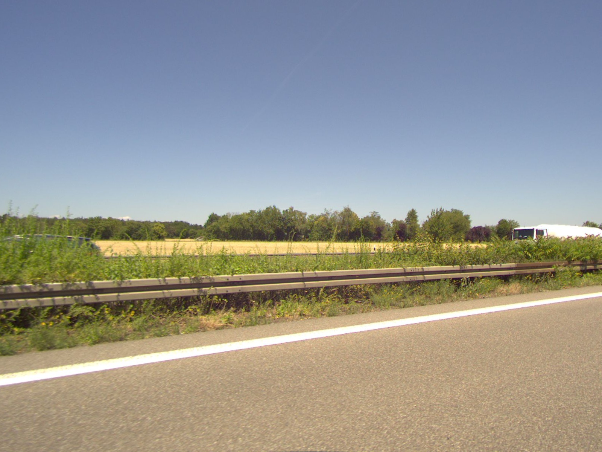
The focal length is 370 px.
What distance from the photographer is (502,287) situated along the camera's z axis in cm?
943

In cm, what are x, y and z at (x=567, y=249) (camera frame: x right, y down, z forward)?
(855, 73, 1156)

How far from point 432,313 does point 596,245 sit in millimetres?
9737

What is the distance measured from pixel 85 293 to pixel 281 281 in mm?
3042

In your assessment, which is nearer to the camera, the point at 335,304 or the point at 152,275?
the point at 152,275

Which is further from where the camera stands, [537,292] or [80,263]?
[537,292]

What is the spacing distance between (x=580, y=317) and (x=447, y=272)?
9.48ft

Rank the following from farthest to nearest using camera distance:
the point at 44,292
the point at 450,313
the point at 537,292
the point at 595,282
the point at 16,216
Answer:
the point at 595,282 → the point at 537,292 → the point at 450,313 → the point at 16,216 → the point at 44,292

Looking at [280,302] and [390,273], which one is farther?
[390,273]

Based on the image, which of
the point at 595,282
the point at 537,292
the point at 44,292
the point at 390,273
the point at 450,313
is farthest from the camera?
the point at 595,282

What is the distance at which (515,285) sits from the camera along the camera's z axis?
9920 millimetres

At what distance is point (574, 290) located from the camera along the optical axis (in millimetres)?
9566

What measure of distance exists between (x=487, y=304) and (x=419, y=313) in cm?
203

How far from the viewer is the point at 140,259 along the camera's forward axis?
19.6ft

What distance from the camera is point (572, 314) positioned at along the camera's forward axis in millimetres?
6683

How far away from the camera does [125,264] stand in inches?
223

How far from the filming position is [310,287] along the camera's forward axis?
7.53m

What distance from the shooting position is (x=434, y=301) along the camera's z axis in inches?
301

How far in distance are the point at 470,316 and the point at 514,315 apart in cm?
81

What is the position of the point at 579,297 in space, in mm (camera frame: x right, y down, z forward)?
(6594, 1610, 8503)

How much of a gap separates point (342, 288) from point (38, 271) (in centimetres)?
538

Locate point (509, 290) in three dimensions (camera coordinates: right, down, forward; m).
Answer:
(5.27, 1.58, 9.16)

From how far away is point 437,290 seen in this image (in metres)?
8.69
